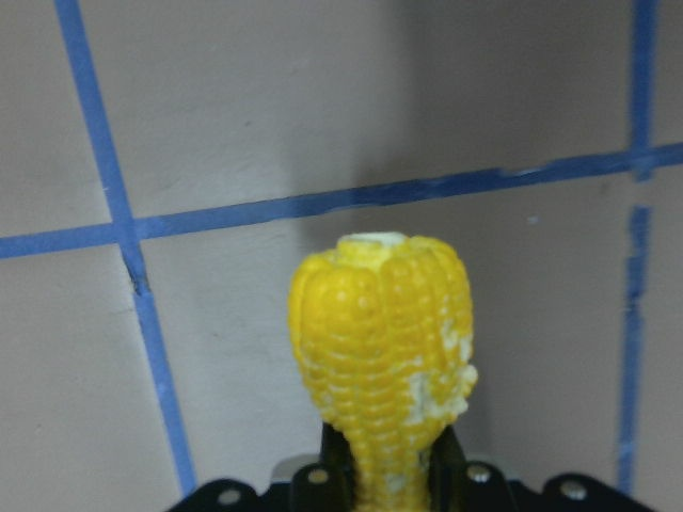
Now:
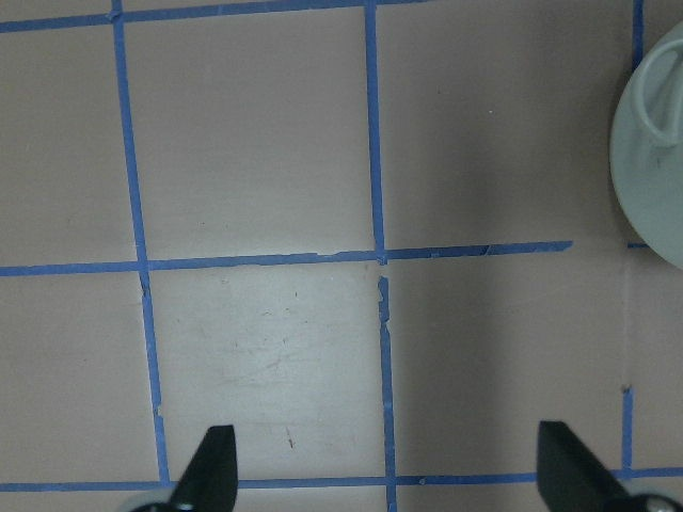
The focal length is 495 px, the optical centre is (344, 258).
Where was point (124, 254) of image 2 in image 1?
[80, 210]
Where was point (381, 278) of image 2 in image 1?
[635, 211]
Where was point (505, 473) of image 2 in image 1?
out of view
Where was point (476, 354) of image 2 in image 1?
out of view
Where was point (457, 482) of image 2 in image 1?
out of view
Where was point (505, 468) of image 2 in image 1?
out of view
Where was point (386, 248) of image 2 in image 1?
[651, 143]
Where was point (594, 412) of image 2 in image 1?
out of view
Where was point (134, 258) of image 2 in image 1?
[105, 217]
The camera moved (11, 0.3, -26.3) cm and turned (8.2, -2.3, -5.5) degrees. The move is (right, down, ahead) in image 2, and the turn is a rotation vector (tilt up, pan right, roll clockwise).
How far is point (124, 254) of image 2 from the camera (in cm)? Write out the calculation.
In image 1: (80, 210)
Lens distortion: small
With the camera's turn undone = (80, 210) rotated by (-8.2, 2.3, 5.5) degrees = (109, 258)
Disparity in x = 109 - 124 = -15 px
Pixels from centre = 109 - 344 = -235 px
Depth = (focal length * move right - pixels from centre * move ahead) / disparity = (495 * 11 - (-235) * (-26.3)) / (-15) = (5445 - 6180.5) / (-15) = -735.5 / (-15) = 49.0 cm
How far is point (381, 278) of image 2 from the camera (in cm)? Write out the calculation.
In image 1: (635, 211)
Lens distortion: small
With the camera's turn undone = (635, 211) rotated by (-8.2, 2.3, 5.5) degrees = (662, 311)
Disparity in x = 662 - 381 = 281 px
Pixels from centre = 662 - 344 = 318 px
Depth = (focal length * move right - pixels from centre * move ahead) / disparity = (495 * 11 - 318 * (-26.3)) / 281 = (5445 - (-8363.4)) / 281 = 13808.4 / 281 = 49.1 cm
